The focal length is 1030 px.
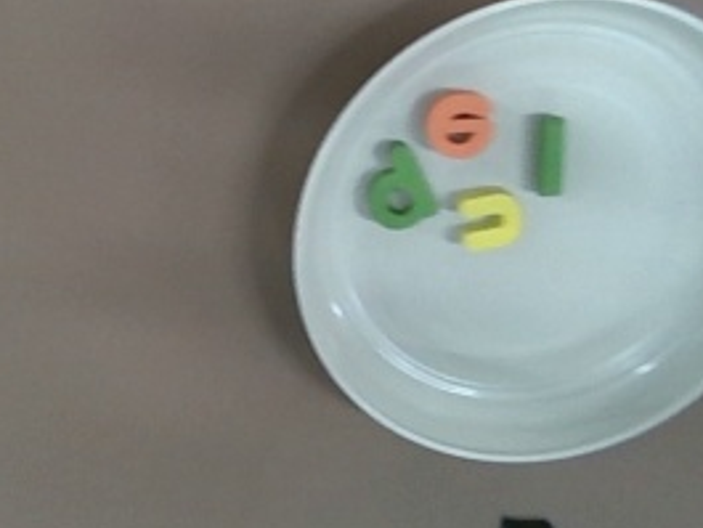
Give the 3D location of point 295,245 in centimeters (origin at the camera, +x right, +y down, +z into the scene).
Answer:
(-2.1, -0.7, 38.2)

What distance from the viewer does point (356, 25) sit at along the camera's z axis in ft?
1.233

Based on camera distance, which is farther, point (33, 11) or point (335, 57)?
point (335, 57)

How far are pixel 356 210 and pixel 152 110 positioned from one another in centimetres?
8.8

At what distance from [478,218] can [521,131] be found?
0.128ft

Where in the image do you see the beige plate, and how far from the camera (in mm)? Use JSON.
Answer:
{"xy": [624, 325], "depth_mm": 444}

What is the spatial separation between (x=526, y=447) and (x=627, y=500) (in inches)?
2.83

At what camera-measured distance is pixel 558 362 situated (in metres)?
0.447

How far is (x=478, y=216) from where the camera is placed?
0.413 m

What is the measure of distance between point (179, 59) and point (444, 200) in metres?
0.117

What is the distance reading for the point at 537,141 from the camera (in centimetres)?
40.3

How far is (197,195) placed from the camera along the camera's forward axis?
0.396 metres

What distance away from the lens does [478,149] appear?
1.294ft

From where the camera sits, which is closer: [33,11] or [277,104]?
[33,11]

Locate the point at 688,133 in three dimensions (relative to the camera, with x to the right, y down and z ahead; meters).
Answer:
(0.131, -0.052, 0.409)

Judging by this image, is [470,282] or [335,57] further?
[470,282]

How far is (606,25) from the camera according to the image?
380 mm

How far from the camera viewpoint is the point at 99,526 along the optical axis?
455 millimetres
